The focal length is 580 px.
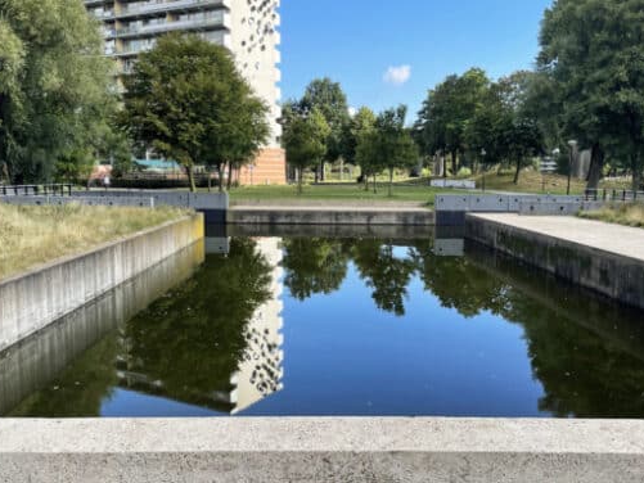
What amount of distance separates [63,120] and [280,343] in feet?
86.9

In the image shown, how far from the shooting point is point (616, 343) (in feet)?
30.4

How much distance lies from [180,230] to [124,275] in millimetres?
6175

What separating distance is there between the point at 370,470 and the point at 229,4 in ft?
226

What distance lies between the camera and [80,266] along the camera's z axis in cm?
1152

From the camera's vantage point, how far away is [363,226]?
30.3 meters

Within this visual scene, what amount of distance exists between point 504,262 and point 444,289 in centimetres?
534

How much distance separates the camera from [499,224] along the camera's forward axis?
69.9 feet

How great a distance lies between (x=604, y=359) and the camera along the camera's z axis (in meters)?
8.50

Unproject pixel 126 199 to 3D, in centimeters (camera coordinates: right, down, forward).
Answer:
(-957, -205, 2881)

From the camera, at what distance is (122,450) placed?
118 inches

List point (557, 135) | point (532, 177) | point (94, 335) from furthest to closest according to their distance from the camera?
point (532, 177), point (557, 135), point (94, 335)

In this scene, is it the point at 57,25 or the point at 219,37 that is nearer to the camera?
the point at 57,25

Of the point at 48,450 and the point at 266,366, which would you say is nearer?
the point at 48,450

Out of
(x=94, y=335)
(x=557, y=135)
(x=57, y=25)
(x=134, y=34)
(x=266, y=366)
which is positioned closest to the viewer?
(x=266, y=366)

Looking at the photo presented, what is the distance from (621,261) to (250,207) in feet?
75.8

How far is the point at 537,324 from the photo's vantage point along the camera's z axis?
35.2ft

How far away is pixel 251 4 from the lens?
6987cm

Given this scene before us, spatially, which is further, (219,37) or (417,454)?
(219,37)

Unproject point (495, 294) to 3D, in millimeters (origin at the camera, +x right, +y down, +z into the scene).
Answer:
(4120, 1266, 13603)

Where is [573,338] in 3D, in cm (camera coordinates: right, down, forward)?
(428, 165, 970)

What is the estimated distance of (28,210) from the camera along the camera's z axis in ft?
62.6

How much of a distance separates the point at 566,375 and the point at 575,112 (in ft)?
94.7
